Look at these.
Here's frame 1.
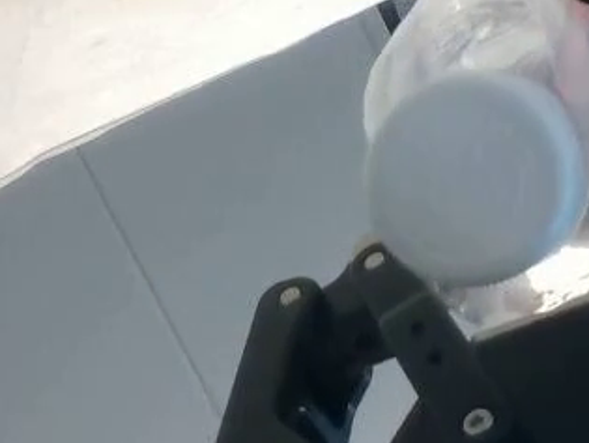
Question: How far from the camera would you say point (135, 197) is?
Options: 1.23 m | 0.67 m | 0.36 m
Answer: 1.23 m

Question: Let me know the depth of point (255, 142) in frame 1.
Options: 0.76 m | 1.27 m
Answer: 1.27 m

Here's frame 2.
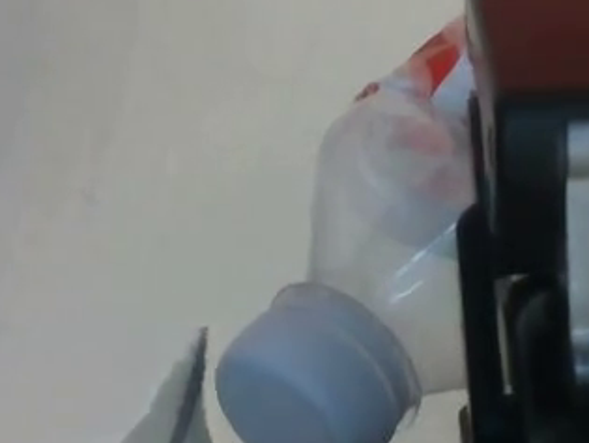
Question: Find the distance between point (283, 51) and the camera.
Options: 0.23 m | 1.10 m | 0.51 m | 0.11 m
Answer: 0.51 m

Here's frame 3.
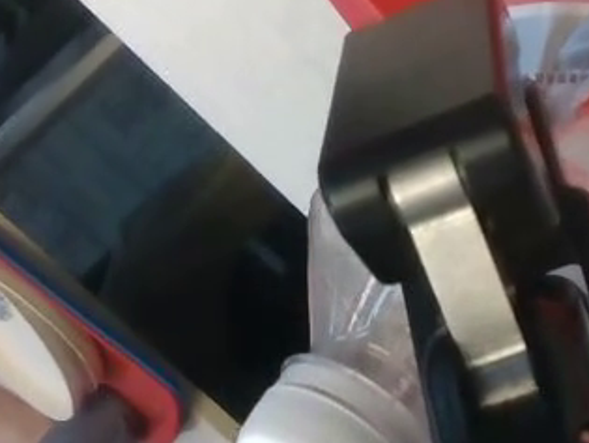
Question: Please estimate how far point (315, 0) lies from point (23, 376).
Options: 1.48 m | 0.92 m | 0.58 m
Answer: 0.92 m

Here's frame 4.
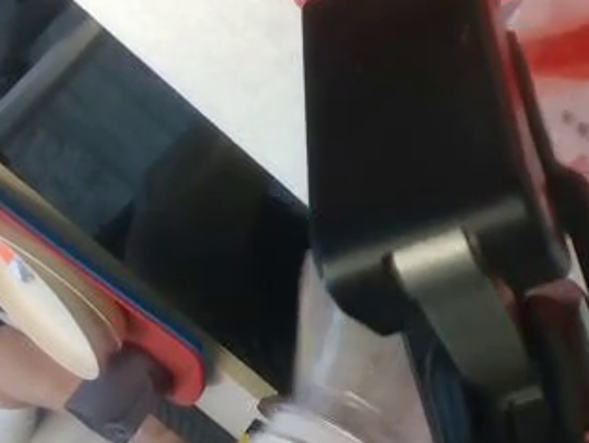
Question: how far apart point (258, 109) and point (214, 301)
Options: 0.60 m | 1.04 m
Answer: 1.04 m

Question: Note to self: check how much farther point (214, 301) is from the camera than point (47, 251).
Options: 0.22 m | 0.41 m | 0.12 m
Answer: 0.41 m

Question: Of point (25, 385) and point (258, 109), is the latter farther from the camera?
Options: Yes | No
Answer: No

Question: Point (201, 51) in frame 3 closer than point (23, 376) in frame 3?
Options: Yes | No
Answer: Yes

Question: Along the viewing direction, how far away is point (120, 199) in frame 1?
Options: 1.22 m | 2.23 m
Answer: 1.22 m

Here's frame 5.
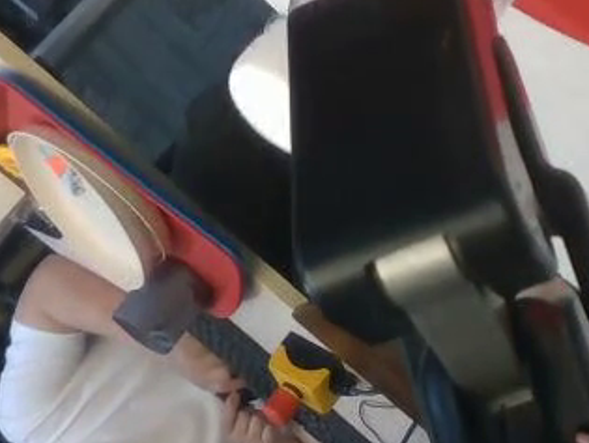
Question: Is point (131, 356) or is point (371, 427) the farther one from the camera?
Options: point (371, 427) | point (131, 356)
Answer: point (131, 356)

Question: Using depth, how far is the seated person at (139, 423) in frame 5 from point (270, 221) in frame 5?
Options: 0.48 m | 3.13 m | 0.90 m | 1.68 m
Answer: 0.48 m

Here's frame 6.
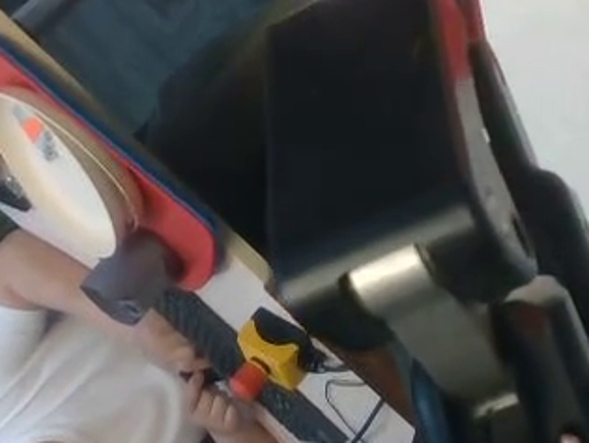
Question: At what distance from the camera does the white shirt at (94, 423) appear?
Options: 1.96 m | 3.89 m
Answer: 1.96 m

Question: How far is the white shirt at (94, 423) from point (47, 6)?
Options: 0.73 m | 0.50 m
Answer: 0.73 m

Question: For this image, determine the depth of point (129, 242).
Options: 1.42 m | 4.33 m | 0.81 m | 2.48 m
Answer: 1.42 m

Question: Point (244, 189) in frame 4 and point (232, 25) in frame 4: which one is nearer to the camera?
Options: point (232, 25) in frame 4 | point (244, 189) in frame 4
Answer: point (232, 25) in frame 4

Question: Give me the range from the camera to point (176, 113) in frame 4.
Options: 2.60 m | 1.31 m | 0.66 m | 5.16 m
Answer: 2.60 m

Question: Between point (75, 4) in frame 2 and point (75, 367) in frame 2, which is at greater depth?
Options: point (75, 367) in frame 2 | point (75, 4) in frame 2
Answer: point (75, 367) in frame 2

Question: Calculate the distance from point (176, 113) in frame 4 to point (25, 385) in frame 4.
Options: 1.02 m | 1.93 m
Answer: 1.02 m

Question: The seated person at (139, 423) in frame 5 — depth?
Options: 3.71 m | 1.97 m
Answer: 1.97 m

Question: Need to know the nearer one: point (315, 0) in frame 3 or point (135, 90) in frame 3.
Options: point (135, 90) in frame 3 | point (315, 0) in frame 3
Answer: point (315, 0) in frame 3

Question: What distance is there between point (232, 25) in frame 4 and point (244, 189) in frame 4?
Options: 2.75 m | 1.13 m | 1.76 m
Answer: 1.13 m

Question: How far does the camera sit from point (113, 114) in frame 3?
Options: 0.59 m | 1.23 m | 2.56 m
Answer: 2.56 m

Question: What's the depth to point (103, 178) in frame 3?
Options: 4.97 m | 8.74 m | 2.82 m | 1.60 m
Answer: 2.82 m

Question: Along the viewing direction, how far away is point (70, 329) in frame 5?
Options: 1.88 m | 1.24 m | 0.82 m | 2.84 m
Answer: 1.88 m

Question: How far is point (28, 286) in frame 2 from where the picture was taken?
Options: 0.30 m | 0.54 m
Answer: 0.54 m

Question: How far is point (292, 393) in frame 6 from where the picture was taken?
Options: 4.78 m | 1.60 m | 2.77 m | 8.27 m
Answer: 1.60 m

